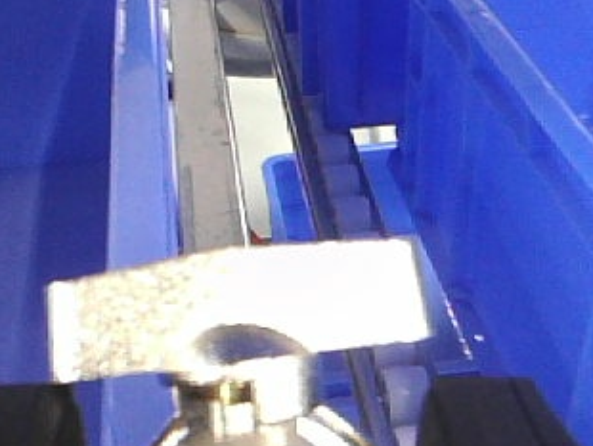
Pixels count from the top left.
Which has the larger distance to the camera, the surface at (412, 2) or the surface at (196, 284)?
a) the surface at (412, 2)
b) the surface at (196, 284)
a
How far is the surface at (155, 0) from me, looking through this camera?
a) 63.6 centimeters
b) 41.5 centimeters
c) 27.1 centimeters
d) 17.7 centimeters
b
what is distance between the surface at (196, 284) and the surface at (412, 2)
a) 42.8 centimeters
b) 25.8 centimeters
a
